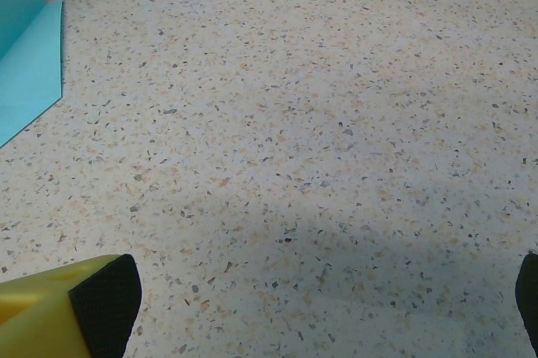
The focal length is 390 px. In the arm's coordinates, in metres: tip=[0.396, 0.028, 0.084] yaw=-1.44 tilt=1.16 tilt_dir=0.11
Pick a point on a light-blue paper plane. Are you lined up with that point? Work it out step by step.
Light-blue paper plane: pixel (30, 21)
Where the gripper would land, going straight down: (319, 345)
Offset right in the picture ≈ -0.200 m
Offset up in the picture ≈ 0.197 m
Picture right, in the arm's axes = (cos(yaw), sin(yaw)) = (cos(-1.44), sin(-1.44)) = (0.130, -0.991)
Picture up, in the arm's axes = (-sin(yaw), cos(yaw)) = (0.991, 0.130)
Move = offset right × picture right + offset up × picture up = -0.200 × (0.130, -0.991) + 0.197 × (0.991, 0.130) = (0.169, 0.224) m
Target = tip + move = (0.396, 0.028) + (0.169, 0.224) = (0.565, 0.252) m
Distance to move = √(0.169² + 0.224²) = 0.281 m
Lined up (within 0.02 m)? 0.281 ≥ 0.02, so no
